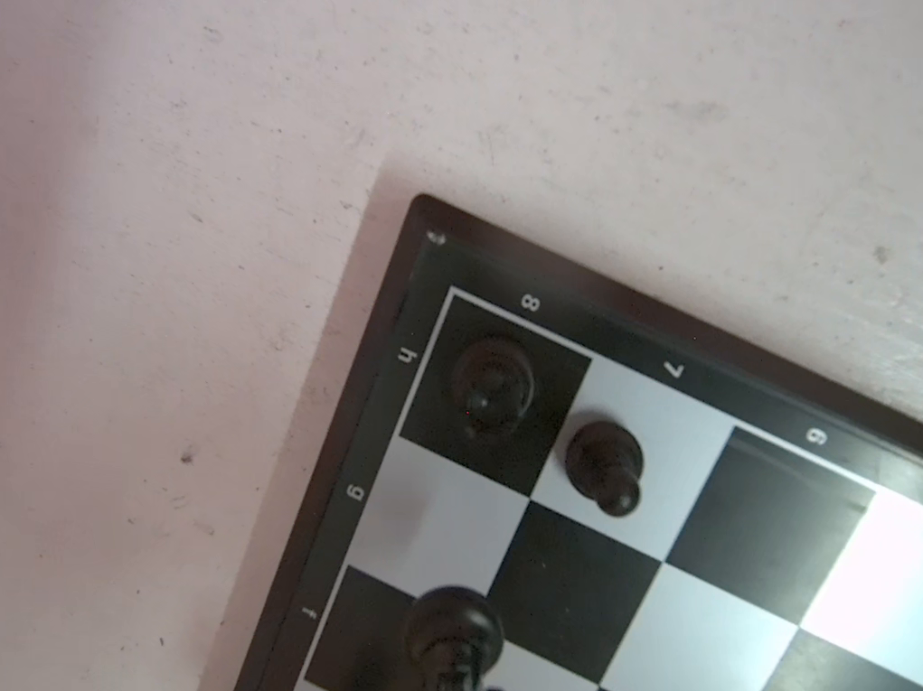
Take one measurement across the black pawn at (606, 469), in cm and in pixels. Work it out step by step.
Actual span ≈ 1.5 cm
Edges: (585, 494), (634, 438)
Span in the image = sqrt((634 - 585)^2 + (494 - 438)^2) = 74 px
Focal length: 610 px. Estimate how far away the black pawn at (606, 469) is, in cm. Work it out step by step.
Distance from the camera = focal length * actual span / span in the image = 610 * 1.5 / 74 = 12.4 cm
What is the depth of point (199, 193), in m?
0.147
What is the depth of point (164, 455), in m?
0.161
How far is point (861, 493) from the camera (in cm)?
12.5
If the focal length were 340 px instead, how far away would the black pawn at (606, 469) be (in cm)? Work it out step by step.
Distance from the camera = focal length * actual span / span in the image = 340 * 1.5 / 74 = 6.9 cm
